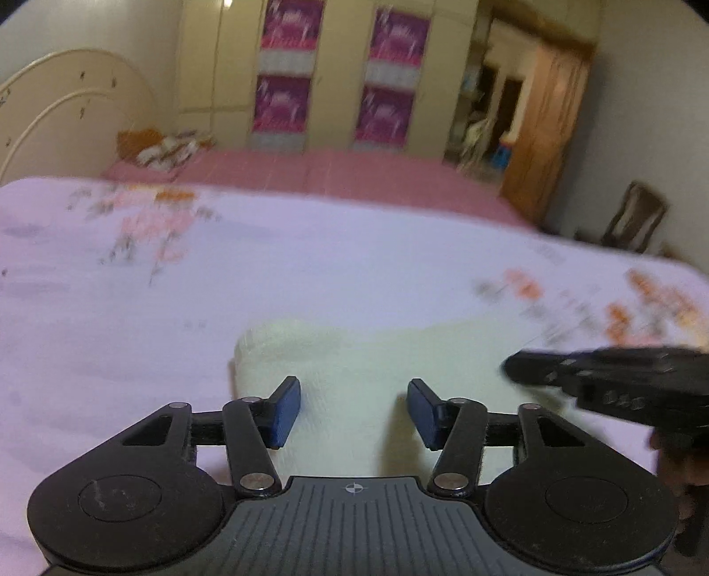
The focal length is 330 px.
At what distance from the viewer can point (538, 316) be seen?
0.32 m

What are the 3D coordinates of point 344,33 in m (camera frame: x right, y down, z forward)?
(-0.073, -1.820, 1.681)

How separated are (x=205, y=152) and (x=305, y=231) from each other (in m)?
1.72

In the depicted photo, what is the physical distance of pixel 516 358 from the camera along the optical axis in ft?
0.70

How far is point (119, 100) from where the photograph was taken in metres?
1.04

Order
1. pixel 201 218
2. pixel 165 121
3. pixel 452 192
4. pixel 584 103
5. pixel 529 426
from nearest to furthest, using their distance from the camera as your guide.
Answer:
pixel 529 426 → pixel 201 218 → pixel 452 192 → pixel 165 121 → pixel 584 103

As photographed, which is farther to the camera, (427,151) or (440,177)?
(427,151)

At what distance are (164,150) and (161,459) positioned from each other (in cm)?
173.3

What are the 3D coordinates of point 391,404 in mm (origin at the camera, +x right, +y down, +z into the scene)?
(20, 55, 180)

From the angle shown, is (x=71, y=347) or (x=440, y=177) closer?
(x=71, y=347)

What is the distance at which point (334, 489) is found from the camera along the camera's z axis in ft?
0.20

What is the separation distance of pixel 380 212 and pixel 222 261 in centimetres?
22.7

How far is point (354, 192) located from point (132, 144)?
112.3 centimetres

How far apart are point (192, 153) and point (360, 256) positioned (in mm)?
1761

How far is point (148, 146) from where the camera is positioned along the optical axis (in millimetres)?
1284

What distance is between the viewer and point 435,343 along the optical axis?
0.23 metres

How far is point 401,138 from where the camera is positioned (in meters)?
2.25

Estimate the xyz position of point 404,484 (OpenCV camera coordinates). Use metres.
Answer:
(0.010, 0.038, 0.063)

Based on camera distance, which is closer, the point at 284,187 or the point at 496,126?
the point at 284,187

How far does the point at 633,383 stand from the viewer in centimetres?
14.0

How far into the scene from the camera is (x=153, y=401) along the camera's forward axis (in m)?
0.18

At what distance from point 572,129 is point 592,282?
2677mm

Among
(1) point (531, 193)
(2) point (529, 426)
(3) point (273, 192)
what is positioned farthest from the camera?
(1) point (531, 193)
